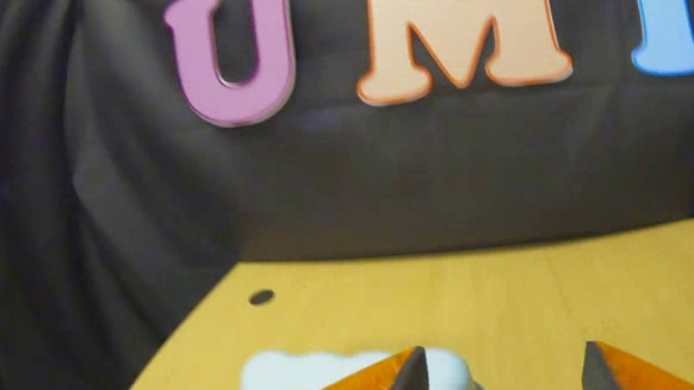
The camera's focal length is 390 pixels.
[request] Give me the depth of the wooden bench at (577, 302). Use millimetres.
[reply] Roughly 447 millimetres from the viewpoint.
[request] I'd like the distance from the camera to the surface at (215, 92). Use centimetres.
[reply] Somewhere near 66.4 centimetres.
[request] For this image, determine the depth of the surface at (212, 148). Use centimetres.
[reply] About 72.4 centimetres.
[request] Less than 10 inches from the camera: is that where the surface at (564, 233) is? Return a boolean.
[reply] False
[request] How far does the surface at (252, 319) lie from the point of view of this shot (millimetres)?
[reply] I'd say 632 millimetres.
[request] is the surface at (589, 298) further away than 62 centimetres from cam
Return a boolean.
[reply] False
